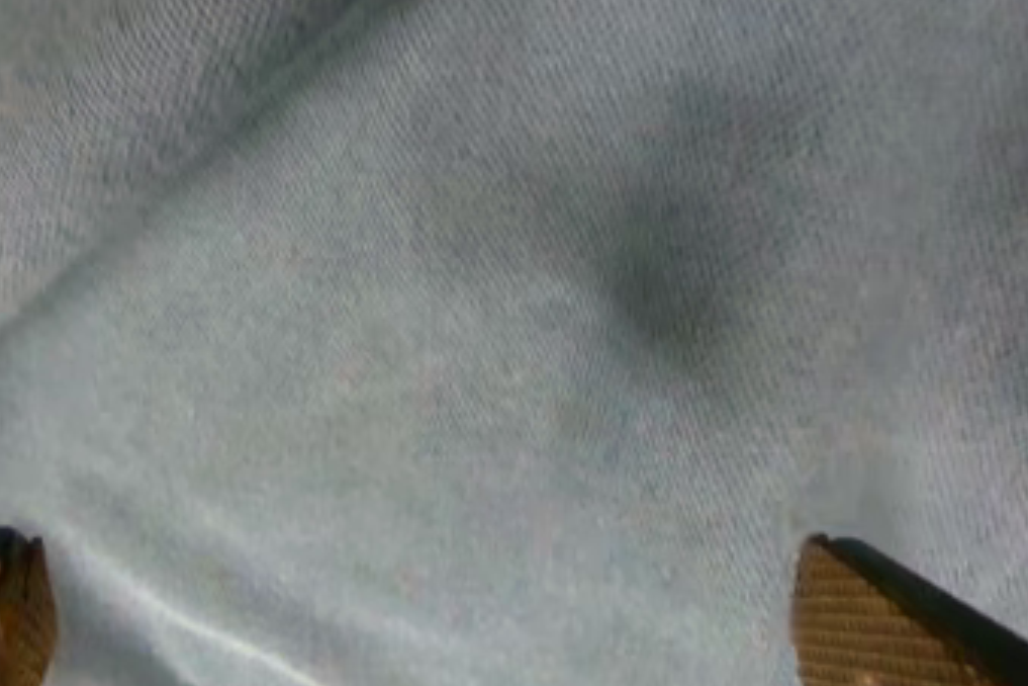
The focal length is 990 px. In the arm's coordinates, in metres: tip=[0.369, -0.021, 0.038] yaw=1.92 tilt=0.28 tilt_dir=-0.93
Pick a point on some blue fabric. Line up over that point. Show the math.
Blue fabric: at (462, 223)
Where the gripper would land: (517, 306)
Error right in the image ≈ -0.007 m
Error up in the image ≈ 0.012 m
Image right, in the arm's axes = (cos(yaw), sin(yaw)) = (cos(1.92), sin(1.92)) = (-0.342, 0.940)
Image up, in the arm's axes = (-sin(yaw), cos(yaw)) = (-0.940, -0.342)
Move = error right * image right + error up * image up = -0.007 * (-0.342, 0.940) + 0.012 * (-0.940, -0.342) = (-0.009, -0.011) m
Target = tip + move = (0.369, -0.021) + (-0.009, -0.011) = (0.360, -0.032) m
Distance to move = sqrt((-0.009)^2 + (-0.011)^2) = 0.014 m
Lined up before moving (within 0.02 m)? 0.014 < 0.02, so yes
